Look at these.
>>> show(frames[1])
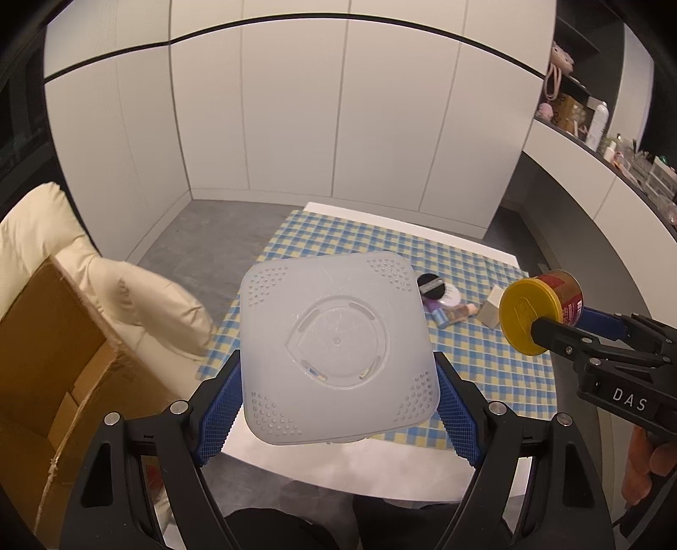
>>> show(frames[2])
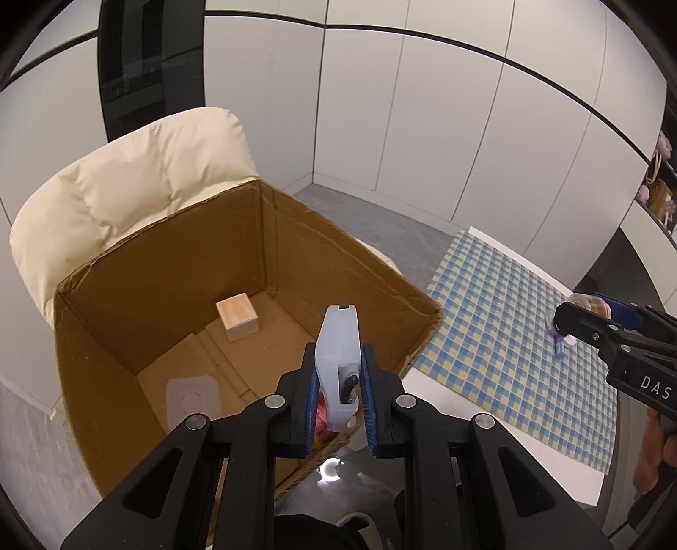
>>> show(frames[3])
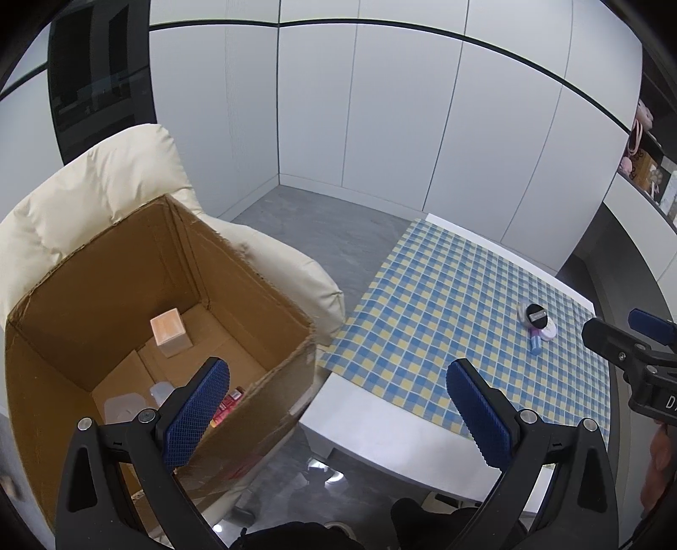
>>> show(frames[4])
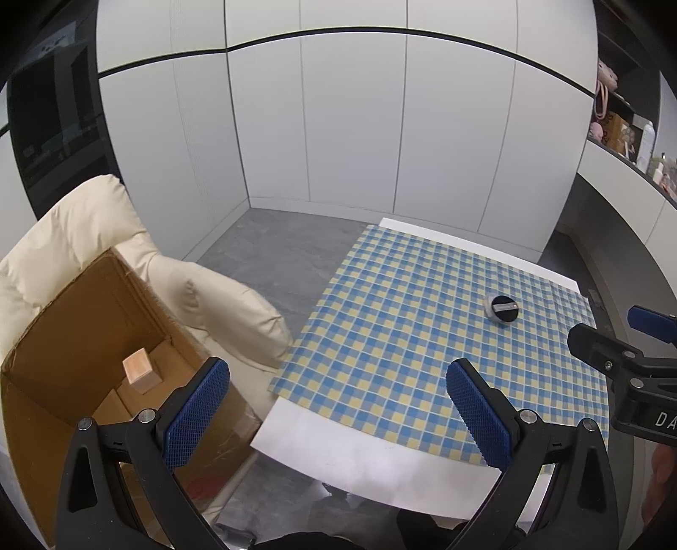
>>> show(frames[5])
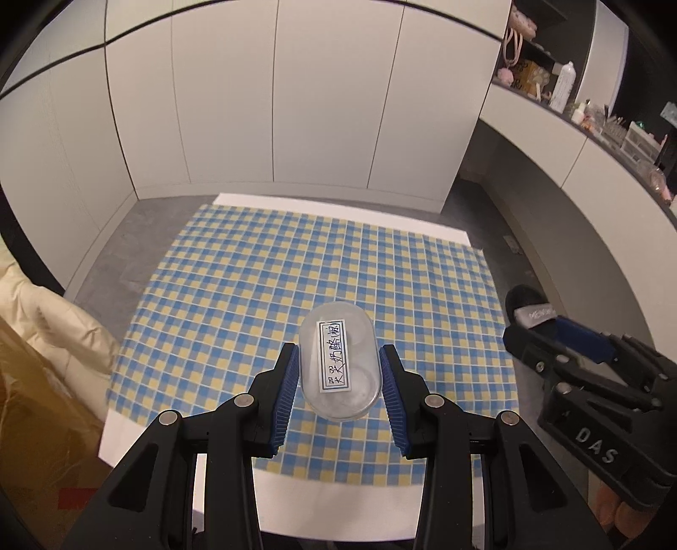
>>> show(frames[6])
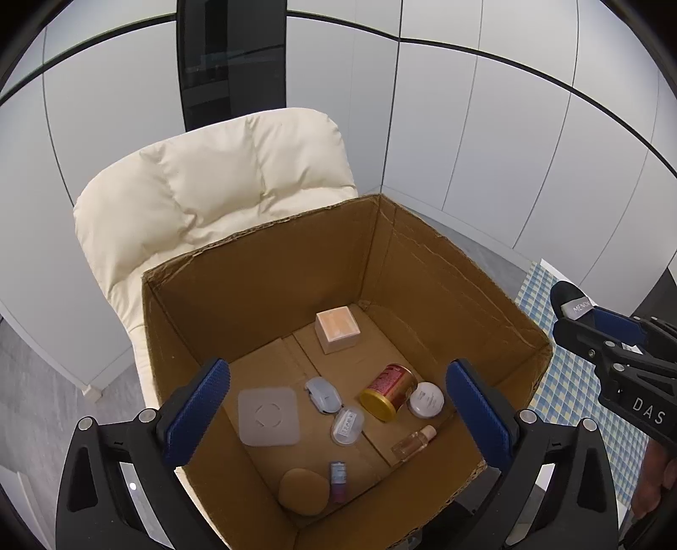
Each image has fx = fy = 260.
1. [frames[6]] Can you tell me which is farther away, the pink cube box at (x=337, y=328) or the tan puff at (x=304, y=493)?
the pink cube box
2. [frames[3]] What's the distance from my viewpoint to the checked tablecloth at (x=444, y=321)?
~15.1 inches
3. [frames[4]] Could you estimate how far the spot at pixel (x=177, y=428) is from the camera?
~2.4 inches
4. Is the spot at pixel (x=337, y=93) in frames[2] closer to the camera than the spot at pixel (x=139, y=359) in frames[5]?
no
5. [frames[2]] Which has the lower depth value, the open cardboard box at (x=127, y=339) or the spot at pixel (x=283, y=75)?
the open cardboard box at (x=127, y=339)
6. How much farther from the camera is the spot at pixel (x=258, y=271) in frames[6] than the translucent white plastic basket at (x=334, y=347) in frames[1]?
7.1 inches
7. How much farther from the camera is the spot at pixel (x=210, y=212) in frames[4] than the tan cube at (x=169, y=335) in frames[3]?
35.6 inches
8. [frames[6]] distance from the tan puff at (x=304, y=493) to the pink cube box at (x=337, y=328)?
~9.3 inches
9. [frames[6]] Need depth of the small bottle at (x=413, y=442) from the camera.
~11.3 inches
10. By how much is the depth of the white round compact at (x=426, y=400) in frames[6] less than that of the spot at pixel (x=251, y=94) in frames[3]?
24.3 inches
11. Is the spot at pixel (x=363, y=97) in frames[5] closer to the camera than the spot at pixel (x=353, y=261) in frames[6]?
no
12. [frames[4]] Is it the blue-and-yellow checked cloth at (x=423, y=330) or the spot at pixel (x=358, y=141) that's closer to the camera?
the blue-and-yellow checked cloth at (x=423, y=330)
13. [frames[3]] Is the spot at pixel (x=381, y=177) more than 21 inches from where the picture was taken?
yes
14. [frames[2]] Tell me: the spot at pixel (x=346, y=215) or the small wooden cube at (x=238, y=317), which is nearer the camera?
the small wooden cube at (x=238, y=317)
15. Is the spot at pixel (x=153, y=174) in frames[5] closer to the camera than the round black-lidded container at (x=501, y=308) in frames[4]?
no
